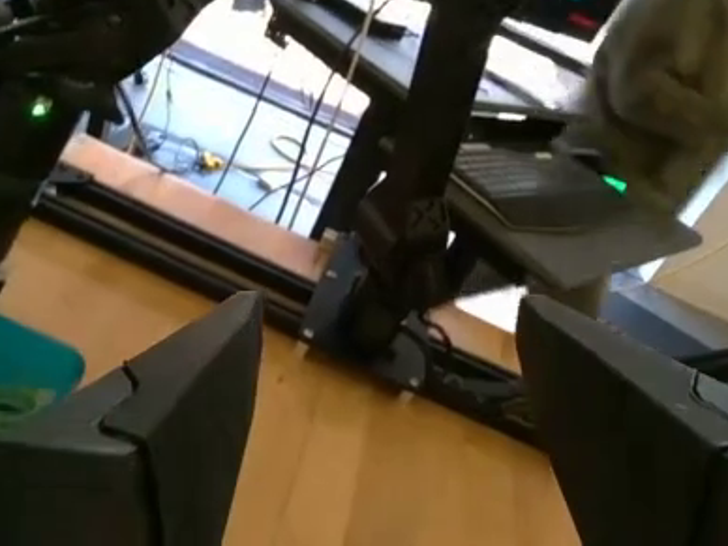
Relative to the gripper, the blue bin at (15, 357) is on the left.
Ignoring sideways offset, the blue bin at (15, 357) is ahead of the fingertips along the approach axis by 23.7 centimeters.
